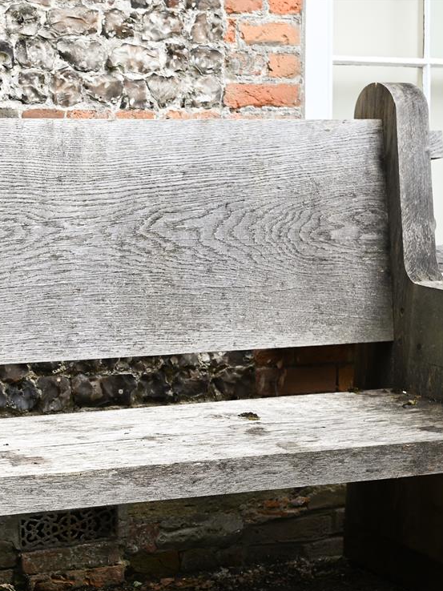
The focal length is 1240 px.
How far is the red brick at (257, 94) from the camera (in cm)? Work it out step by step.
Endpoints: (223, 96), (300, 95)
Physical size ≈ 21.6 cm
Size in pixels = √((300 − 223)² + (96 − 95)²) = 77 px
Distance = focal length × physical size ÷ size in pixels = 1240 × 21.6 ÷ 77 = 347.8 cm
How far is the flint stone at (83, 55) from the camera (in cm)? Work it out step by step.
Endpoints: (57, 52), (105, 55)
Physical size ≈ 12.8 cm
Size in pixels = √((105 − 57)² + (55 − 52)²) = 48 px
Distance = focal length × physical size ÷ size in pixels = 1240 × 12.8 ÷ 48 = 330.7 cm
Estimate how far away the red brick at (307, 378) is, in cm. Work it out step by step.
Endpoints: (280, 381), (337, 378)
Physical size ≈ 16.6 cm
Size in pixels = √((337 − 280)² + (381 − 378)²) = 57 px
Distance = focal length × physical size ÷ size in pixels = 1240 × 16.6 ÷ 57 = 361.1 cm
